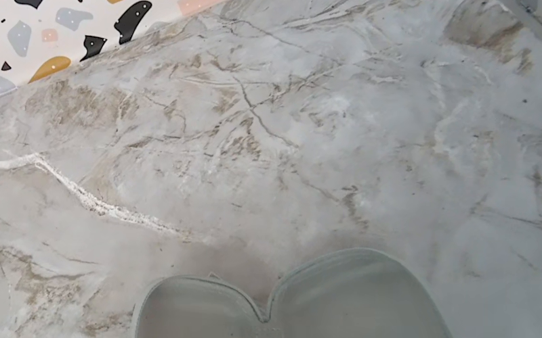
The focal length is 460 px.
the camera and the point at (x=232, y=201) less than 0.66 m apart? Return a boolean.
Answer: true
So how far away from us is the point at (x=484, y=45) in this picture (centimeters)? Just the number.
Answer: 41.7
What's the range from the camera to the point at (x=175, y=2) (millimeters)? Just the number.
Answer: 516
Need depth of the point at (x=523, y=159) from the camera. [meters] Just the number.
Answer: 0.354
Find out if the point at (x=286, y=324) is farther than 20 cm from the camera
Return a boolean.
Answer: true
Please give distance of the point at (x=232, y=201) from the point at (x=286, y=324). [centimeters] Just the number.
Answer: 9.8
